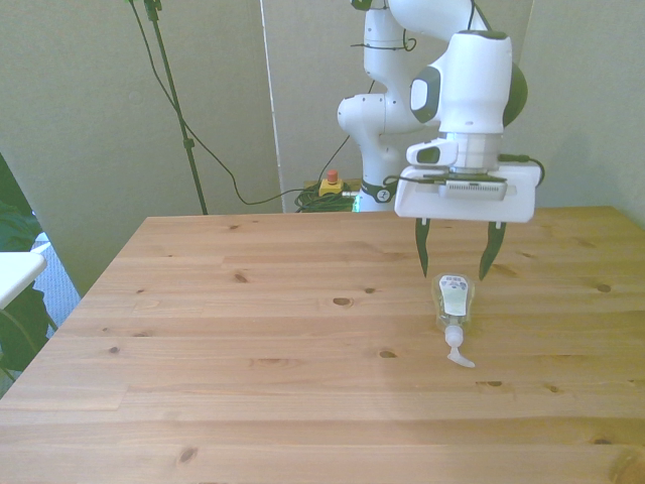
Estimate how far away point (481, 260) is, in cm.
61.8
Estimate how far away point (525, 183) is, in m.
0.557
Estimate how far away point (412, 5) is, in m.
0.679
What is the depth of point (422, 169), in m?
0.565
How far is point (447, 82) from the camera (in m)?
0.533
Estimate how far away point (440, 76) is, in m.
0.558
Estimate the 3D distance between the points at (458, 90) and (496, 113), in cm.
6.0
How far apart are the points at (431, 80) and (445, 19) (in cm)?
20.0
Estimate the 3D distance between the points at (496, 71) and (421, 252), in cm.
26.8
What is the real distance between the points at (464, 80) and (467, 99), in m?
0.024
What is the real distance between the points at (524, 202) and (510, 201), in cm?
1.9
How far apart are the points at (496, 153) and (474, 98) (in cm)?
8.2
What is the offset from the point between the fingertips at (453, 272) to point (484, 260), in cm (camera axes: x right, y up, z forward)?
3.9, 2.0, -2.5
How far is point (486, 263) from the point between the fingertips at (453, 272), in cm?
5.2
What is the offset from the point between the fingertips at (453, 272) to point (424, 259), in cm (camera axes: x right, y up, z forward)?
-4.8, 2.1, -1.1
